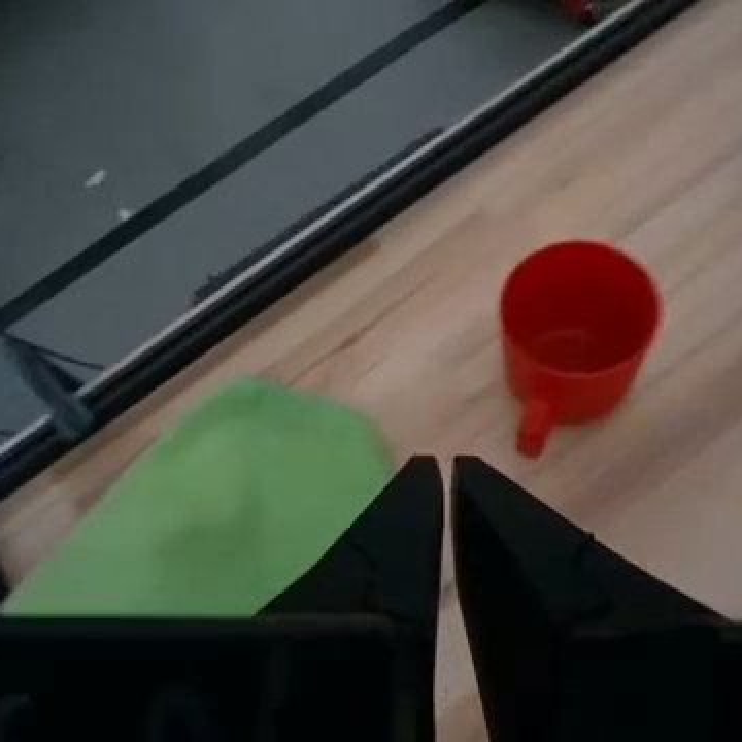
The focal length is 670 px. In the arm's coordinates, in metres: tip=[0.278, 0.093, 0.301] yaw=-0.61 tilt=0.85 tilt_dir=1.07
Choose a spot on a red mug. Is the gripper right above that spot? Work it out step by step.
Red mug: at (578, 328)
Spot straight below the gripper: (475, 664)
Error right in the picture ≈ 0.080 m
Error up in the picture ≈ 0.203 m
Picture right, in the arm's axes = (cos(yaw), sin(yaw)) = (cos(-0.61), sin(-0.61)) = (0.820, -0.573)
Picture up, in the arm's axes = (-sin(yaw), cos(yaw)) = (0.573, 0.820)
Move = error right × picture right + error up × picture up = 0.080 × (0.820, -0.573) + 0.203 × (0.573, 0.820) = (0.182, 0.121) m
Goal = tip + move = (0.278, 0.093) + (0.182, 0.121) = (0.460, 0.214) m
Length of the move = √(0.182² + 0.121²) = 0.219 m
Lined up (within 0.02 m)? 0.219 ≥ 0.02, so no
